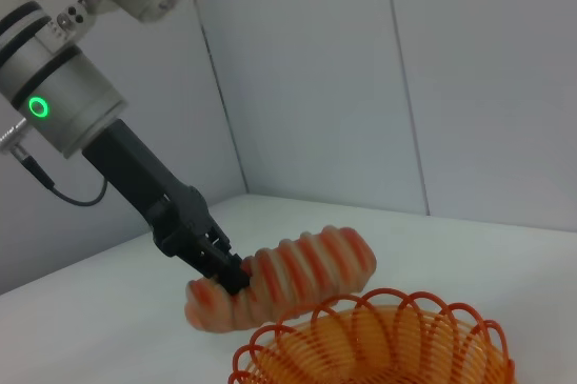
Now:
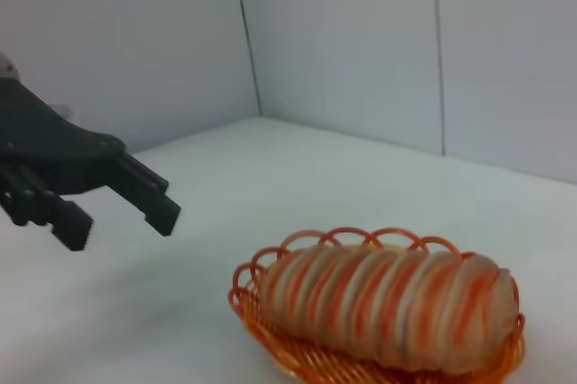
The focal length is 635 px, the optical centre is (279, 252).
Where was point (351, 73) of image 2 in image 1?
[331, 145]
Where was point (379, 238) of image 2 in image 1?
[370, 300]
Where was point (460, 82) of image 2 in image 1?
[435, 146]
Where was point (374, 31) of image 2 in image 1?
[349, 105]
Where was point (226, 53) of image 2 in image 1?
[212, 137]
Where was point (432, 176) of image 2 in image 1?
[419, 236]
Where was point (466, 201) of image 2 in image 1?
[455, 258]
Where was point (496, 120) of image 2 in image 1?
[474, 178]
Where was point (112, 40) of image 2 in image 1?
hidden
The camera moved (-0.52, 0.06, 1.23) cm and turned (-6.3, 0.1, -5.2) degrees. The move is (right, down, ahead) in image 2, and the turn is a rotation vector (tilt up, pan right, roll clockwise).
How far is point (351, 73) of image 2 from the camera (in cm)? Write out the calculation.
Match in image 1: (331, 145)
Lens distortion: small
Corrected for the turn = (331, 145) rotated by (6.3, -0.1, 5.2) degrees = (344, 77)
Disparity in x = 344 - 351 = -7 px, too small to triangulate
Depth ≈ 77.8 cm
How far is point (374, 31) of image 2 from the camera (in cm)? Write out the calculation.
Match in image 1: (349, 105)
Lens distortion: small
Corrected for the turn = (349, 105) rotated by (6.3, -0.1, 5.2) degrees = (367, 37)
Disparity in x = 367 - 374 = -7 px, too small to triangulate
Depth ≈ 71.4 cm
